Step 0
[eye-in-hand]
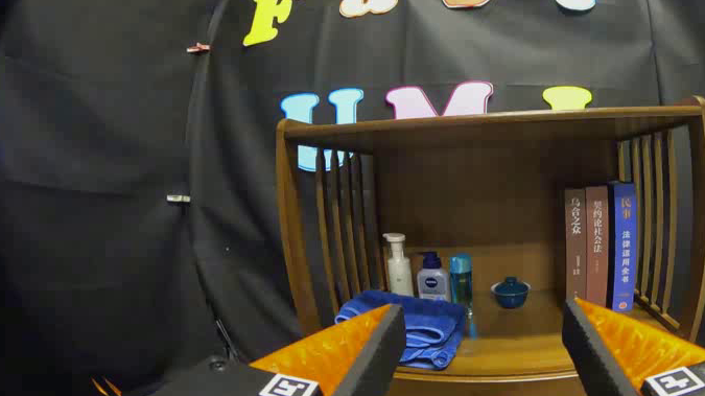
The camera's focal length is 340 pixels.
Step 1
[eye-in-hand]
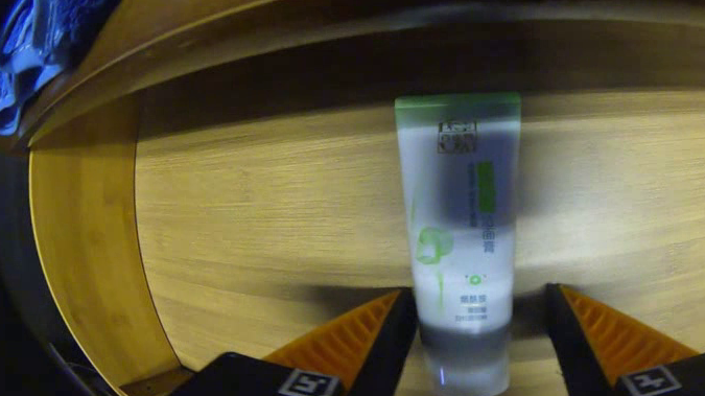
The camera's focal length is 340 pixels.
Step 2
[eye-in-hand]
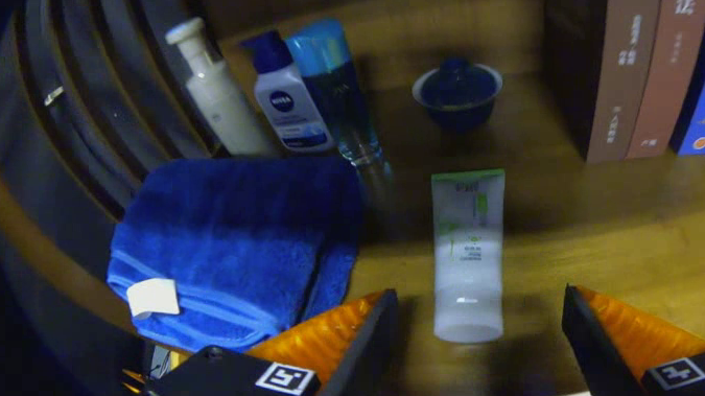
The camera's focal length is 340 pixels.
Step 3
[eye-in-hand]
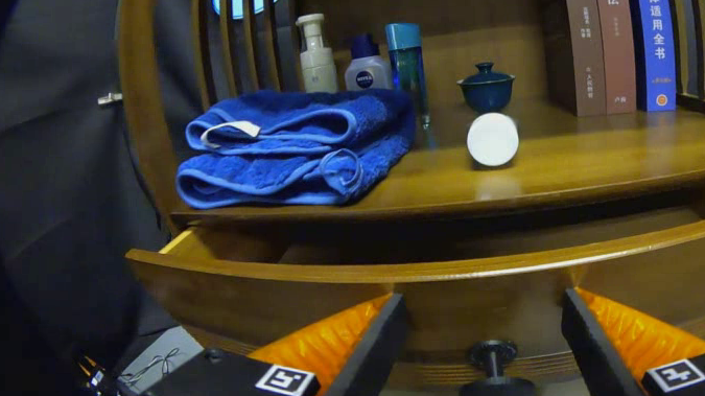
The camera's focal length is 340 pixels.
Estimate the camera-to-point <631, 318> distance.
roughly 3.4 in
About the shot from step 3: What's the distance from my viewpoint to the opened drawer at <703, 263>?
roughly 3.7 in
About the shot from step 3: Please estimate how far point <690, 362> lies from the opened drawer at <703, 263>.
roughly 3.6 in
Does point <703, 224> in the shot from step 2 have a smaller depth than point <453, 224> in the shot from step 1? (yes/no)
no
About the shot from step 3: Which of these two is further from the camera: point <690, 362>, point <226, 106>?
point <226, 106>
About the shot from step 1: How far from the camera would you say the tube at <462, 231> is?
roughly 4.0 in
